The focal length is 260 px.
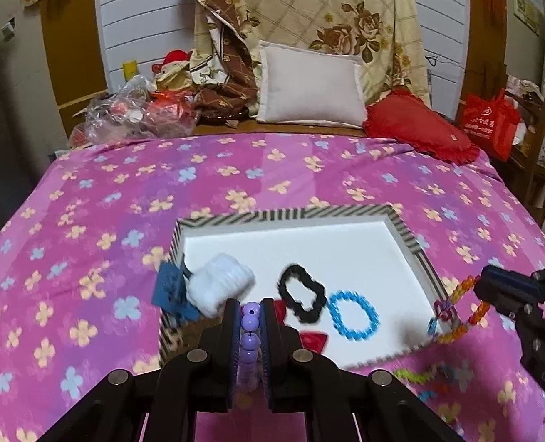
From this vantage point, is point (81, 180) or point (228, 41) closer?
point (81, 180)

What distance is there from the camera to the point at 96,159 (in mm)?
576

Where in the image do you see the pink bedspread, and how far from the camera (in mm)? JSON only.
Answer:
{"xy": [84, 252], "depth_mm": 334}

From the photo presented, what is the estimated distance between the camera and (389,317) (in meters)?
0.27

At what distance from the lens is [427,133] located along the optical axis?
67.5 cm

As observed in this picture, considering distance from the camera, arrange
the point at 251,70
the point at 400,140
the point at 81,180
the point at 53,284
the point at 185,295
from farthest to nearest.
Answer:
the point at 251,70
the point at 400,140
the point at 81,180
the point at 53,284
the point at 185,295

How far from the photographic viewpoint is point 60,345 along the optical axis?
0.695ft

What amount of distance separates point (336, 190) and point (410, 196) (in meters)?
0.16

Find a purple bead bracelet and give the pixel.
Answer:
(249, 331)

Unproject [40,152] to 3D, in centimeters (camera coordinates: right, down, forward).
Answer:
(-137.3, -45.6, 102.8)

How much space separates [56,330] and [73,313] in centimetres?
3.7

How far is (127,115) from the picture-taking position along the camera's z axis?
2.423 ft

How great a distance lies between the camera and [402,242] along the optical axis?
1.155 ft

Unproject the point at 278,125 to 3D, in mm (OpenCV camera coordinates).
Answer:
(26, -331, 841)

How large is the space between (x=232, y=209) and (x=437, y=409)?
41.1 centimetres

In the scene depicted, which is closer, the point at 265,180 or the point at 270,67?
the point at 265,180

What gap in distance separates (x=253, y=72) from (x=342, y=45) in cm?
39.6

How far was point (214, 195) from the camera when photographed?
0.45m

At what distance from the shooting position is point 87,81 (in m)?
0.84
